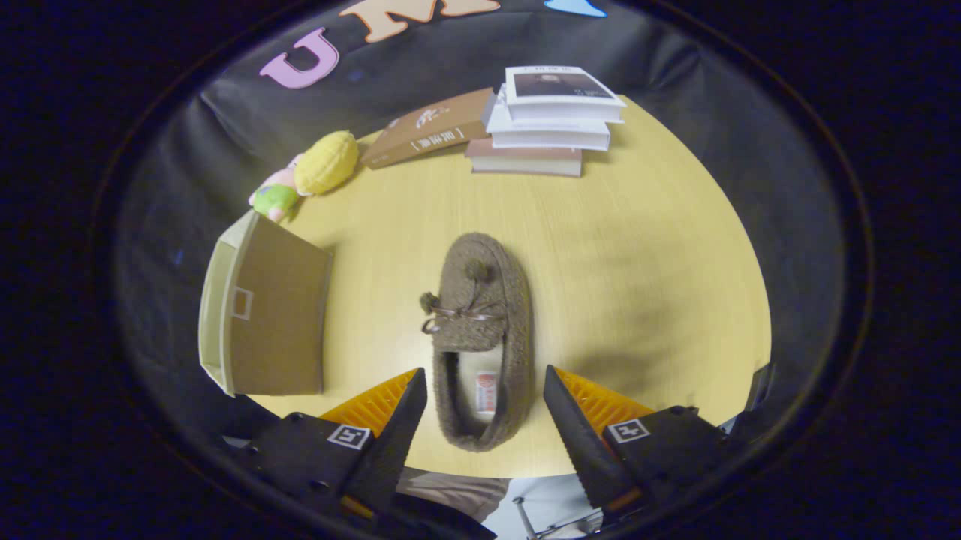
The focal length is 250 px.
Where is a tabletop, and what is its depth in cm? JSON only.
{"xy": [639, 247], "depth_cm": 24.3}
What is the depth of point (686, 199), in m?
0.239
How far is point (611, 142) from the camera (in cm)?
30.5
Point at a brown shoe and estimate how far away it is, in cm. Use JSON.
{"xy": [484, 329], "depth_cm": 18.5}
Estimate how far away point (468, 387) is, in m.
0.213
